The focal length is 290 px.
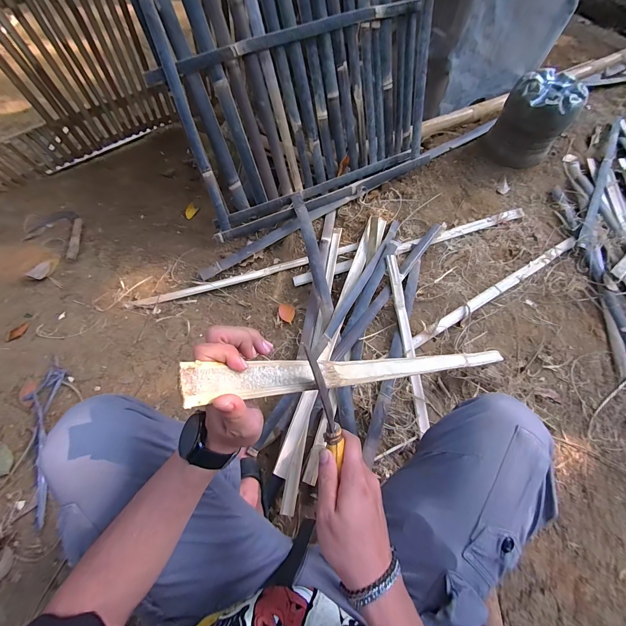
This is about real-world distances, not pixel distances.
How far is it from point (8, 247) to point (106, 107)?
0.712 meters

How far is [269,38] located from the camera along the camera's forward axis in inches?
32.33

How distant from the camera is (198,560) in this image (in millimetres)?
379

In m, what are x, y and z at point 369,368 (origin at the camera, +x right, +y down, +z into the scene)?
(0.076, 0.075, 0.389)

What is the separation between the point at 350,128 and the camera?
1.044 metres

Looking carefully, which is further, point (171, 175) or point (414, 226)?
point (171, 175)

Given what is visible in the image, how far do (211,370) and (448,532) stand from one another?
0.395 m

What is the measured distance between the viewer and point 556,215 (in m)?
1.070

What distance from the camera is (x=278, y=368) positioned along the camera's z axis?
0.286 m

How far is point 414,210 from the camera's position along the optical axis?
1.093 m

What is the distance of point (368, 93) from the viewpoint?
0.997 metres

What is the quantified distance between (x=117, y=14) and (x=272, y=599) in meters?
1.682

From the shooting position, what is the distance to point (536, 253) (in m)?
1.006

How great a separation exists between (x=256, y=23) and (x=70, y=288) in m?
1.025

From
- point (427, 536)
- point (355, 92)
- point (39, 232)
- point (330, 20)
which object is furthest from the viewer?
point (39, 232)

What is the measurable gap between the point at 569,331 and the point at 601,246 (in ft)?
1.143

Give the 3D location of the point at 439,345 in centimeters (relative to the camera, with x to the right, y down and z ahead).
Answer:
(37.5, 9.7, 85.6)

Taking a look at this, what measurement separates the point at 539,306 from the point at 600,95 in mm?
1332

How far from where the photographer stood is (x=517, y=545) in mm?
388

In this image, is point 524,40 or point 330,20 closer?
point 330,20

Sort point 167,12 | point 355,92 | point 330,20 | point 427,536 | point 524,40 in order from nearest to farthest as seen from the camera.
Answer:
point 427,536 < point 167,12 < point 330,20 < point 355,92 < point 524,40

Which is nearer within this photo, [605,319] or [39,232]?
[605,319]

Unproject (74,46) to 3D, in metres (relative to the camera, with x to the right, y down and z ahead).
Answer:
(-0.856, -0.956, 1.036)
